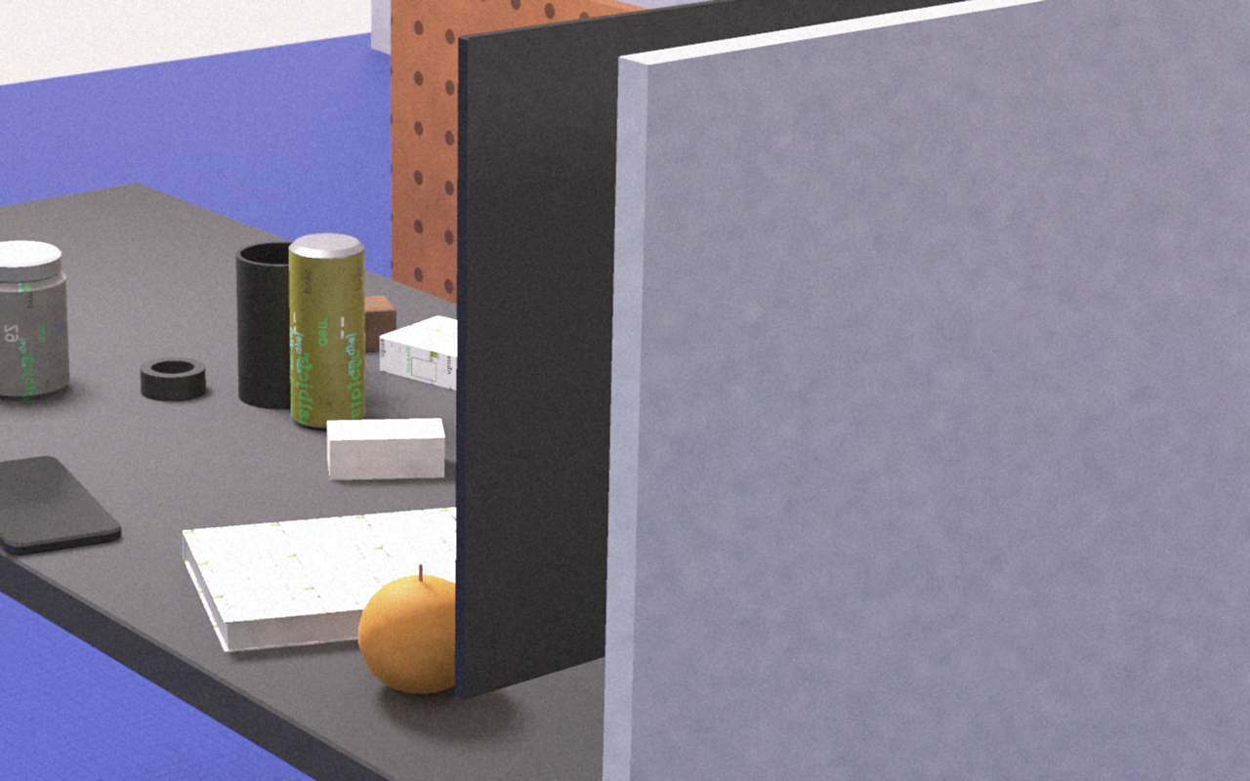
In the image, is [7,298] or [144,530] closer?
[144,530]

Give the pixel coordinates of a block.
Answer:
(386,449)

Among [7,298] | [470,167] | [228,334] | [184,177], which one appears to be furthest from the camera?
[184,177]

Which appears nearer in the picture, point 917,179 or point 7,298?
point 917,179

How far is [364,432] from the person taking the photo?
6.785 ft

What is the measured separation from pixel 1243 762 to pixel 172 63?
5.629 metres

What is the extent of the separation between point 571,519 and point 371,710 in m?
0.225

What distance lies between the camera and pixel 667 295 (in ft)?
4.530

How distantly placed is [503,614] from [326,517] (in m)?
0.476

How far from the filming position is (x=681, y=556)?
1.431 meters

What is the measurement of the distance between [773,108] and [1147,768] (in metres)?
0.532

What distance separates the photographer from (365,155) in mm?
6342

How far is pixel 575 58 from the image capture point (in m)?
1.474

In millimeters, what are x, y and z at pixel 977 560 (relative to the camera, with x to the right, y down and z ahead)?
(184, 89, 1577)

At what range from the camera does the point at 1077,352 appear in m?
1.588

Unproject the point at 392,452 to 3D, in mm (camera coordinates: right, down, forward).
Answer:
(-159, 42, 2062)

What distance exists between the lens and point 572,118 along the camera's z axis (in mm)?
1483

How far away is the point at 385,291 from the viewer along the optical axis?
2491mm
